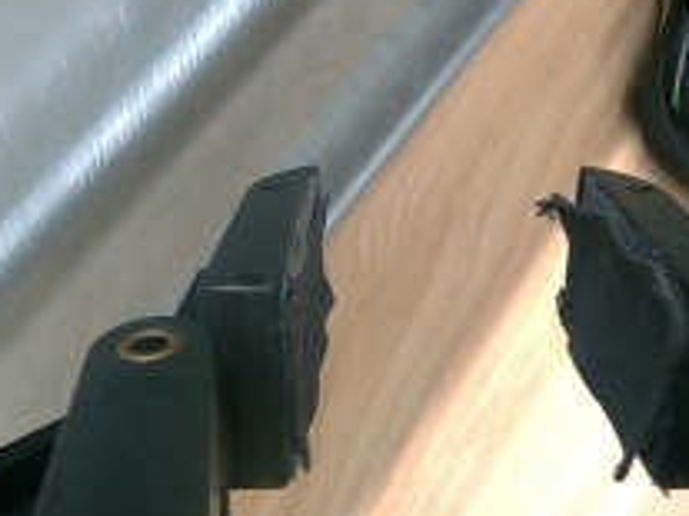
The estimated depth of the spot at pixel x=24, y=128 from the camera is 35.2 cm.
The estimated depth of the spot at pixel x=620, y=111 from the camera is 35.1 cm.
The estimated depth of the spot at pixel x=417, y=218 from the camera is 33.8 cm.
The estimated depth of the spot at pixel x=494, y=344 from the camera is 32.0 cm.
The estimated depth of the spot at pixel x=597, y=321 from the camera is 10.2 cm.
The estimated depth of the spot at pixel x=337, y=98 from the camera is 35.4 cm.
